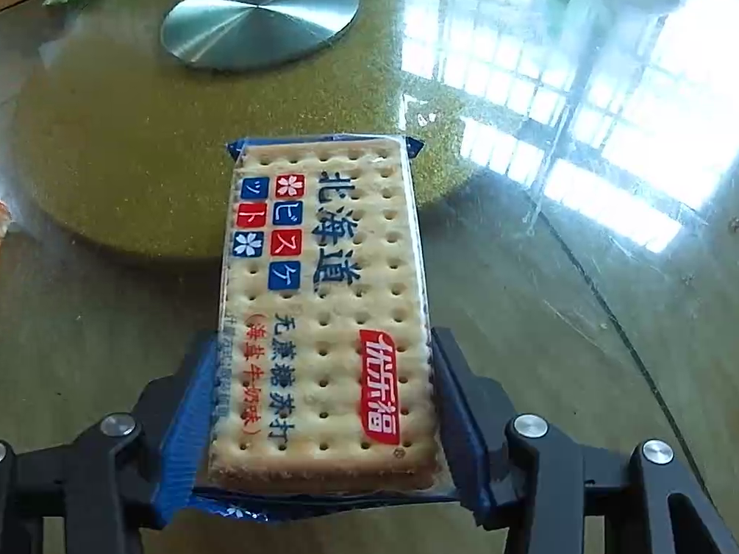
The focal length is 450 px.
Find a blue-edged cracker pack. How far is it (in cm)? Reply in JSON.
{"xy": [323, 301], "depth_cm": 11.5}
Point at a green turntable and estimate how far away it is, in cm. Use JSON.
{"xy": [253, 109], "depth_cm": 20.1}
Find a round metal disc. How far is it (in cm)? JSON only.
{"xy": [260, 25], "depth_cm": 23.2}
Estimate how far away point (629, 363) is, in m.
0.136
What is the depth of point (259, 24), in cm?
23.3
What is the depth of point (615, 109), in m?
0.193
